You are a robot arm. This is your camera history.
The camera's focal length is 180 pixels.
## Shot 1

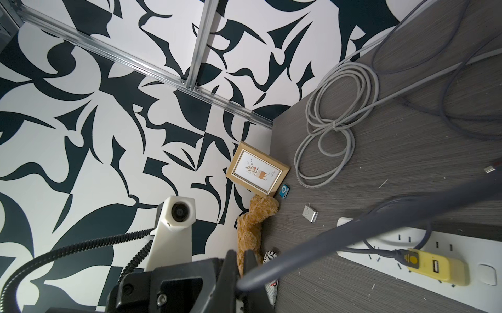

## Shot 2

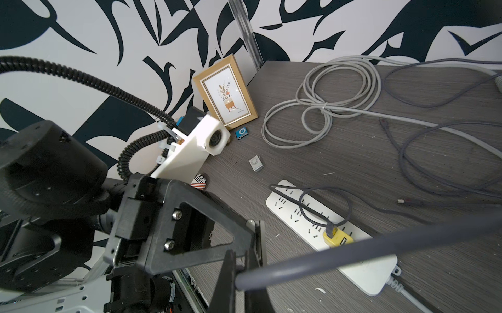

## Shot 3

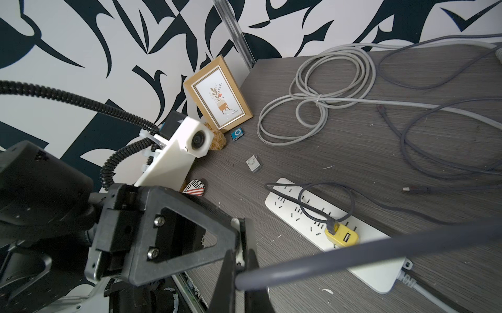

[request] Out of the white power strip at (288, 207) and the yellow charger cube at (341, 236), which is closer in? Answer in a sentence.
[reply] Of the white power strip at (288, 207) and the yellow charger cube at (341, 236), the one in front from the camera's view is the yellow charger cube.
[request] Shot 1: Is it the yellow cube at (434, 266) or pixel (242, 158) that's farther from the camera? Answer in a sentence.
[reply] Comparing how far the yellow cube at (434, 266) and pixel (242, 158) are from the camera, the farther is pixel (242, 158).
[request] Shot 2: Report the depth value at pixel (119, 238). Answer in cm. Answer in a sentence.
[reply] Seen from the camera, pixel (119, 238) lies at a depth of 12.9 cm.
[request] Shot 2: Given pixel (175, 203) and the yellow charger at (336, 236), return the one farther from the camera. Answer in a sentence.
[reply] In terms of distance to the camera, between pixel (175, 203) and the yellow charger at (336, 236) the larger belongs to the yellow charger at (336, 236).
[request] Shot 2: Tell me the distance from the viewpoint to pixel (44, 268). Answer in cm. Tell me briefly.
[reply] Pixel (44, 268) sits 17.5 cm from the camera.
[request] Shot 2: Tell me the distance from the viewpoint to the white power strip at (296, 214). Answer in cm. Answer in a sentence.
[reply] The image puts the white power strip at (296, 214) at a depth of 36.2 cm.
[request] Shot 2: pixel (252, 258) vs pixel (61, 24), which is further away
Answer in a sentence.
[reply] Comparing pixel (61, 24) and pixel (252, 258), the more distant object is pixel (61, 24).
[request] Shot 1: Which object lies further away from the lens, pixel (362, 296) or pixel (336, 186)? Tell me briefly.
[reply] For pixel (362, 296) versus pixel (336, 186), the deeper object is pixel (336, 186).
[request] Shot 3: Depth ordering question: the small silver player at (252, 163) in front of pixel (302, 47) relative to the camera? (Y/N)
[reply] Y
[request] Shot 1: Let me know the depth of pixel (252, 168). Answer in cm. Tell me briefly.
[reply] Pixel (252, 168) appears at a camera distance of 63.7 cm.
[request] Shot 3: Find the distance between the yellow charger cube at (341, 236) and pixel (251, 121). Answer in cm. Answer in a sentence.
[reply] The direct distance between the yellow charger cube at (341, 236) and pixel (251, 121) works out to 40.6 cm.
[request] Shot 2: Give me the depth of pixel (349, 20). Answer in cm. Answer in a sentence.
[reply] The distance from the camera to pixel (349, 20) comes out to 46.7 cm.
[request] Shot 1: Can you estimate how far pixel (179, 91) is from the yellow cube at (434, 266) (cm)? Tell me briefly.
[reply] The yellow cube at (434, 266) and pixel (179, 91) are 80.5 cm apart.
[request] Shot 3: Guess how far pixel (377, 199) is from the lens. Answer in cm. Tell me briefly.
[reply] Pixel (377, 199) lies at roughly 31.2 cm from the camera.
